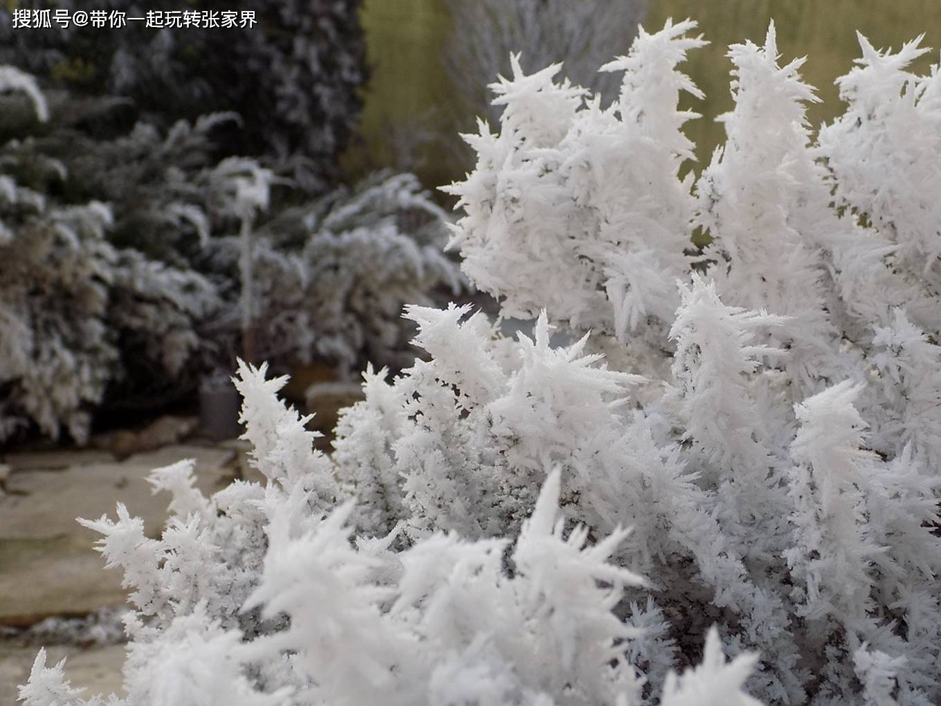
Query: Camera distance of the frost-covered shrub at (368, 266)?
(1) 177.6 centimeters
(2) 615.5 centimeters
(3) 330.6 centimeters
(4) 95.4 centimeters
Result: (3) 330.6 centimeters
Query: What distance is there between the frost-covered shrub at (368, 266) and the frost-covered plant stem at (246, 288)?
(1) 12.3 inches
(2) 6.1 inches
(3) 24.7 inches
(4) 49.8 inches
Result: (1) 12.3 inches
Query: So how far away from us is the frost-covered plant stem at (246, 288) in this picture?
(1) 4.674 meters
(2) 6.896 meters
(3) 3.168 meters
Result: (3) 3.168 meters
